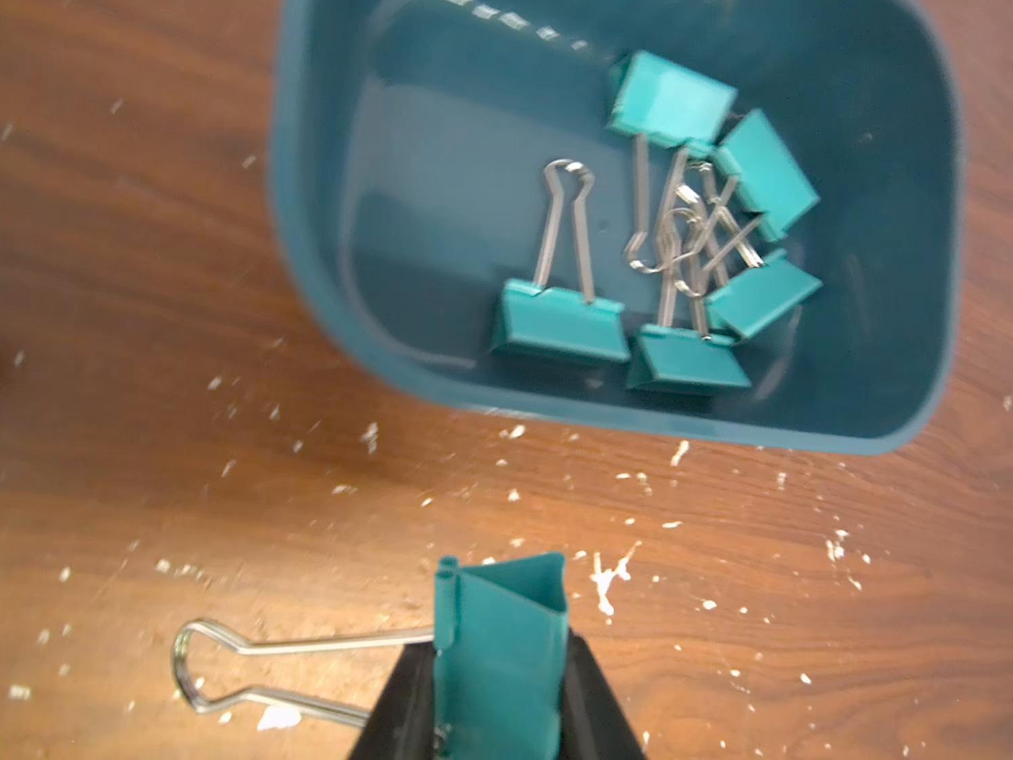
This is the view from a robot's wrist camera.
farther from lens, the blue clip located at [754, 156] or the dark teal storage box located at [450, 49]: The blue clip.
the blue clip located at [754, 156] major axis length: 5.2 centimetres.
the teal clip located at [500, 605] to the dark teal storage box located at [450, 49] straight line: 18.3 centimetres.
lens-to-teal clip located at [500, 605] distance: 8.3 centimetres.
